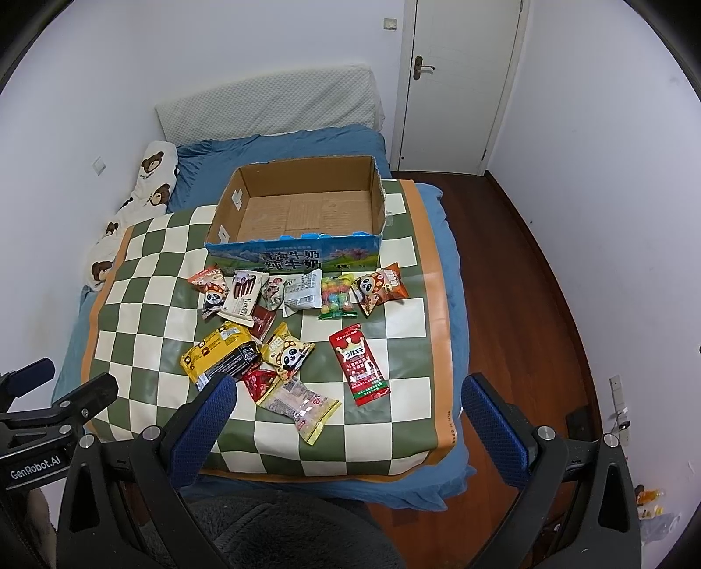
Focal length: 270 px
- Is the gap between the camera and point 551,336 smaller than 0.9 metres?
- no
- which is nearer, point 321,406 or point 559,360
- point 321,406
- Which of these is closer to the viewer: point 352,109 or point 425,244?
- point 425,244
